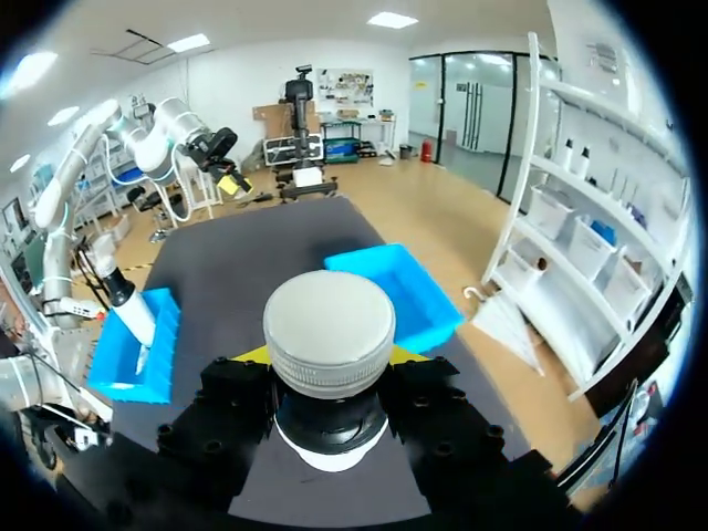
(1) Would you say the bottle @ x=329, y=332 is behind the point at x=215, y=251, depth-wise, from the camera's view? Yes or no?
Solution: No.
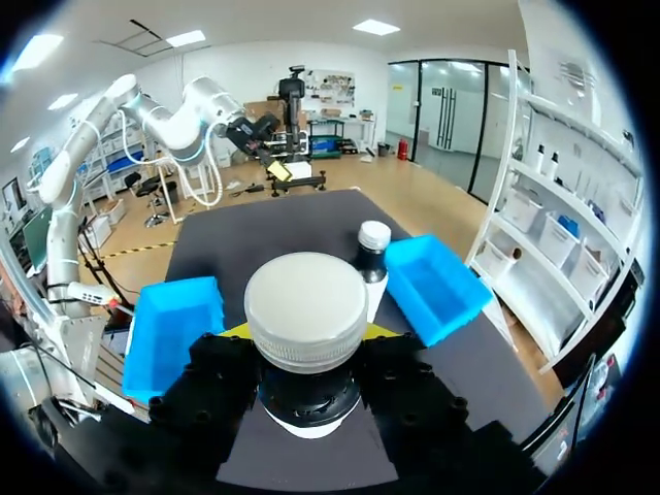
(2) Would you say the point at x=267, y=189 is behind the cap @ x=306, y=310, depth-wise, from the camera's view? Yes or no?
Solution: Yes.
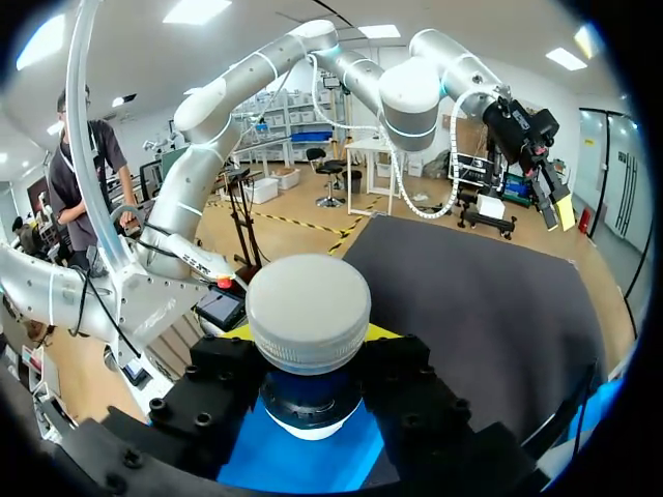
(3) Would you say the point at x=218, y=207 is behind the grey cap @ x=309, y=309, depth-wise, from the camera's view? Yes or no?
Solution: Yes.
